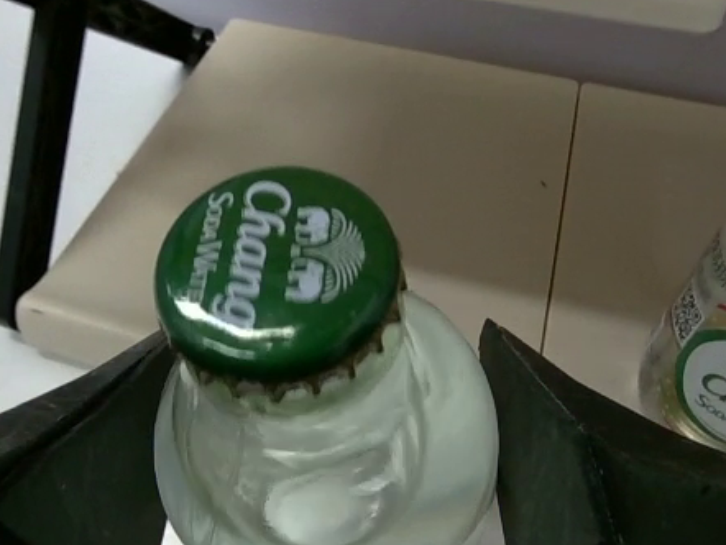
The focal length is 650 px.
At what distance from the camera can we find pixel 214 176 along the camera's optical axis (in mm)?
340

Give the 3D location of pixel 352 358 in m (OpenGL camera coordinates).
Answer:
(-0.001, -0.011, -0.086)

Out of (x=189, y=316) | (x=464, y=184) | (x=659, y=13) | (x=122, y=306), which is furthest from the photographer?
(x=464, y=184)

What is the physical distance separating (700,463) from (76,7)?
0.998 ft

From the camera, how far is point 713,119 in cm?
37.1

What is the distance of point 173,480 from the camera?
0.113 metres

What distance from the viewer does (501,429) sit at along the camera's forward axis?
13.3cm

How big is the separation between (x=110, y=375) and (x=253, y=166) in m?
0.247

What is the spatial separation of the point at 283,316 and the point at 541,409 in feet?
0.158

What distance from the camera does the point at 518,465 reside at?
0.118 m

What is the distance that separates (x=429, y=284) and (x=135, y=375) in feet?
0.654

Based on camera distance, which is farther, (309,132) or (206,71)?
(206,71)

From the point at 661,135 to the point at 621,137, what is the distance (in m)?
0.023

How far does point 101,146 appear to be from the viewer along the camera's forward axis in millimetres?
388

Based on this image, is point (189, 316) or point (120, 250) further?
point (120, 250)

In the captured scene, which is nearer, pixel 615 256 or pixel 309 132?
pixel 615 256

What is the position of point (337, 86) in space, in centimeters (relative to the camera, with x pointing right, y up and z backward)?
(-1.5, 11.2, -38.7)

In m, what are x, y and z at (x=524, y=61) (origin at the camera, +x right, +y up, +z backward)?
(0.101, 0.132, -0.401)

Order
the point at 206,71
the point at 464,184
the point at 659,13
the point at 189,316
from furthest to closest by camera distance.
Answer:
the point at 206,71 > the point at 464,184 > the point at 659,13 > the point at 189,316

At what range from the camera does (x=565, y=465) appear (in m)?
0.092

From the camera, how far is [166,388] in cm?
12.9

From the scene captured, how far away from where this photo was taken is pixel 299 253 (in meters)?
0.083

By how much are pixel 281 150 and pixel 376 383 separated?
271mm
